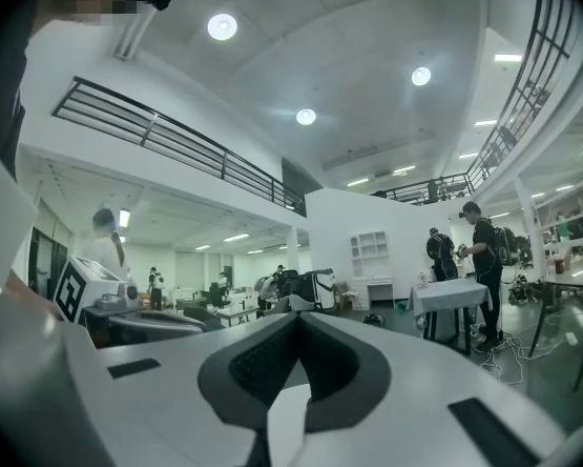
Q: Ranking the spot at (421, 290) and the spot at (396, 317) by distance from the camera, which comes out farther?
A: The spot at (396, 317).
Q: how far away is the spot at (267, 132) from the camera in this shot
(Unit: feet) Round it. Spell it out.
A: Nineteen feet.
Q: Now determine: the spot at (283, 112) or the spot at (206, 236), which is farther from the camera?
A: The spot at (206, 236).
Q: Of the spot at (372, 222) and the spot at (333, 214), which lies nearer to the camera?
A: The spot at (372, 222).
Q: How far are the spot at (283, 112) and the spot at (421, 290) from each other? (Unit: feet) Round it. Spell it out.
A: Twenty-one feet.
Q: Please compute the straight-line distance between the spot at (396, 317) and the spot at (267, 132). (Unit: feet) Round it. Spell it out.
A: Twenty-five feet.
